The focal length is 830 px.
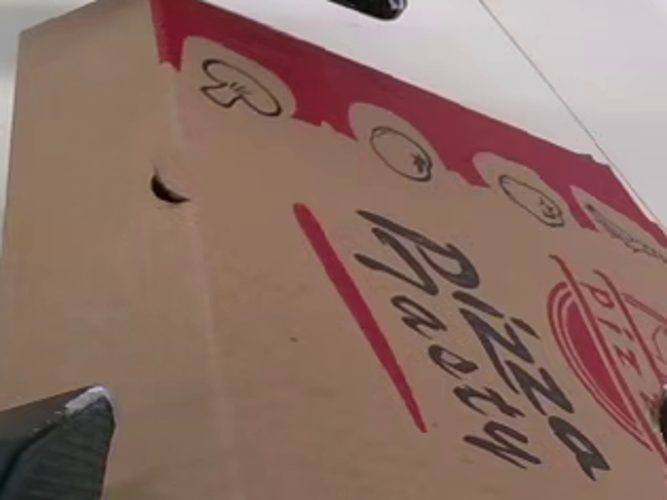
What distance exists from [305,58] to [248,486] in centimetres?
15.8

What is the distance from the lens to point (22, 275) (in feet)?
0.504

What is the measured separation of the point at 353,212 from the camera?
0.628 ft

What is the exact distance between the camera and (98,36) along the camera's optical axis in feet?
0.706

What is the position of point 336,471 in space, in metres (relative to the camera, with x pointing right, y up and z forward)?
(0.000, -0.034, 0.124)

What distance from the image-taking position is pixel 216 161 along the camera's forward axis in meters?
0.175

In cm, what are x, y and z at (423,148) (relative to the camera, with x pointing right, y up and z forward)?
(2.5, 2.8, 23.9)

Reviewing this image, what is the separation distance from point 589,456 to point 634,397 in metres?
0.035

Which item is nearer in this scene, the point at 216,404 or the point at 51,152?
the point at 216,404

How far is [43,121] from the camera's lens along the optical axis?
0.646 ft

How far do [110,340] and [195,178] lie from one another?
0.042 meters

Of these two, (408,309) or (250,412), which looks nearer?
(250,412)

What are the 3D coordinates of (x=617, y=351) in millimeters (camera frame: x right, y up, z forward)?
(71, -26, 207)

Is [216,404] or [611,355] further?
[611,355]

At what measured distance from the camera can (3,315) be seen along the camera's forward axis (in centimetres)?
14.6

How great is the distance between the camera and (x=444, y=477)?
0.136 meters

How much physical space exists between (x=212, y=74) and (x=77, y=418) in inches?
5.19

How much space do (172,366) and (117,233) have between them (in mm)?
38

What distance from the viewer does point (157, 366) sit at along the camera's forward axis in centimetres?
13.0

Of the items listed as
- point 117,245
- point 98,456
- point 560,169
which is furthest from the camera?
point 560,169

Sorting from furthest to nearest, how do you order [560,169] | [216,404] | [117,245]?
[560,169]
[117,245]
[216,404]

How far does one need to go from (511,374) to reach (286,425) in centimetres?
6.6

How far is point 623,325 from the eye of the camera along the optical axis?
22.0cm
